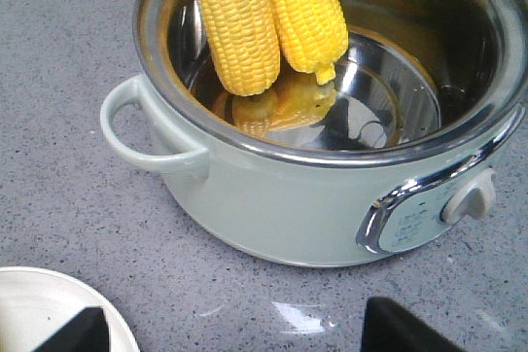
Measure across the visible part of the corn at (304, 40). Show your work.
Actual size: about 4.9 cm
Opposite edges: (281, 45), (347, 31)
Apparent size = sqrt((347 - 281)^2 + (45 - 31)^2) = 67 px
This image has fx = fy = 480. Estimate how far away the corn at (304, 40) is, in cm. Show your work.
Depth = focal length * actual size / apparent size = 480 * 4.9 / 67 = 35.1 cm
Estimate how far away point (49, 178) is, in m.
0.41
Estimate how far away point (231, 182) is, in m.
0.27
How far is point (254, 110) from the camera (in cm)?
37.0
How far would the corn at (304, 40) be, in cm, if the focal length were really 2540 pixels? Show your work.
Depth = focal length * actual size / apparent size = 2540 * 4.9 / 67 = 185.8 cm
